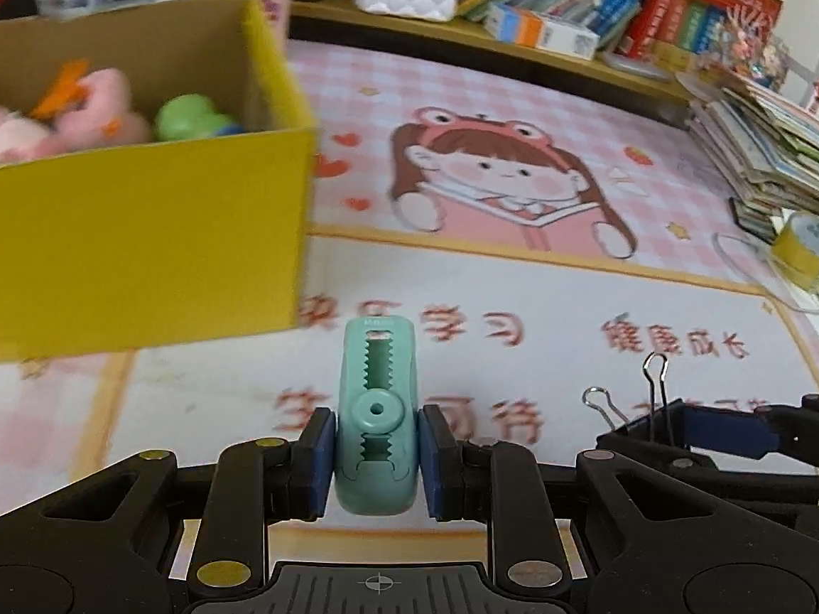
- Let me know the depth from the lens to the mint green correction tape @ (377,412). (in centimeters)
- ~13.6cm.
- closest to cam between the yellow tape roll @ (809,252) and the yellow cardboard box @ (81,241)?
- The yellow cardboard box.
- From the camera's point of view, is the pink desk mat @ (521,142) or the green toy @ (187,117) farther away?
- The pink desk mat.
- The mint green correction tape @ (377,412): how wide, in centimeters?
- ~2.1cm.
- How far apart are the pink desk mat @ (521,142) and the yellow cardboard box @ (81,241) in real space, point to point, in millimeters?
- ~410mm.
